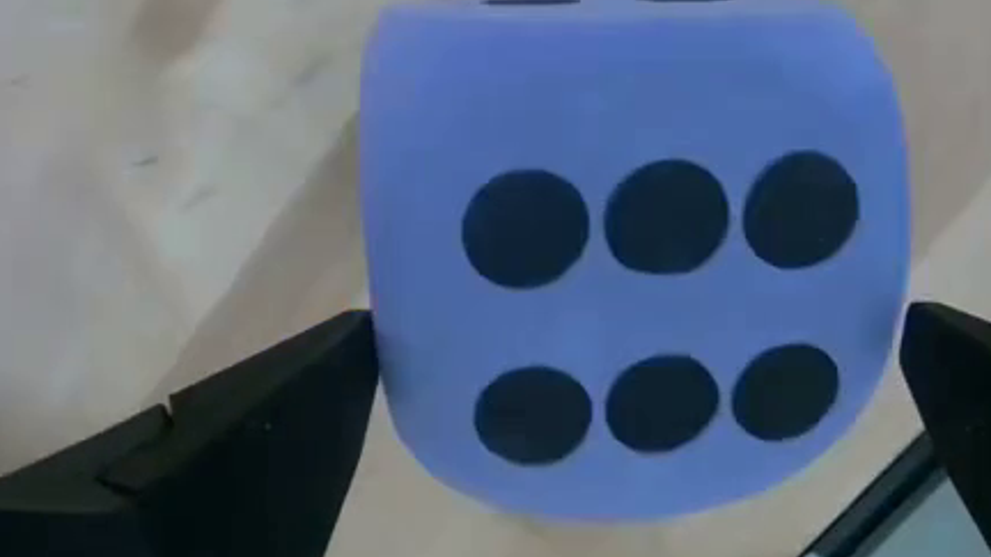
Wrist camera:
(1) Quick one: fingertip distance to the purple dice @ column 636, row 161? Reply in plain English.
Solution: Straight-line range from the fingertips to the purple dice @ column 636, row 161: 30 millimetres.
